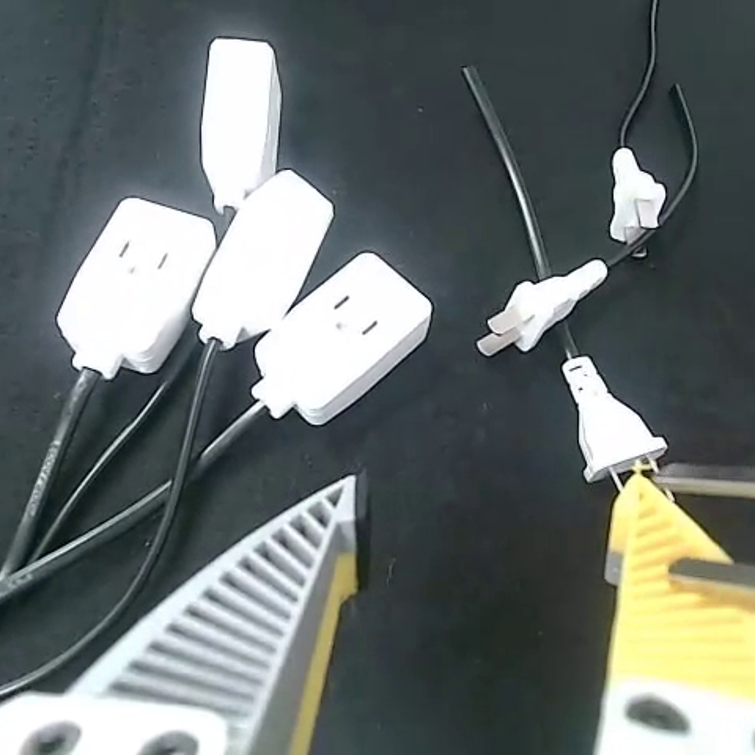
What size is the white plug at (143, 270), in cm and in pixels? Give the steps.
Real span ≈ 5.4 cm
Opposite edges: (98, 370), (171, 210)
Span in the image = √((171 - 98)² + (370 - 210)²) = 176 px
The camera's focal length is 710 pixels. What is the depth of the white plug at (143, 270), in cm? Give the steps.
Depth = focal length × real span / span in the image = 710 × 5.4 / 176 = 21.8 cm
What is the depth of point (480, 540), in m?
0.21
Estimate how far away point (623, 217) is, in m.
0.26
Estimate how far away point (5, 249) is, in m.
0.23
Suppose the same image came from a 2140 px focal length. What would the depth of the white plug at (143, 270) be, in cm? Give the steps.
Depth = focal length × real span / span in the image = 2140 × 5.4 / 176 = 65.7 cm
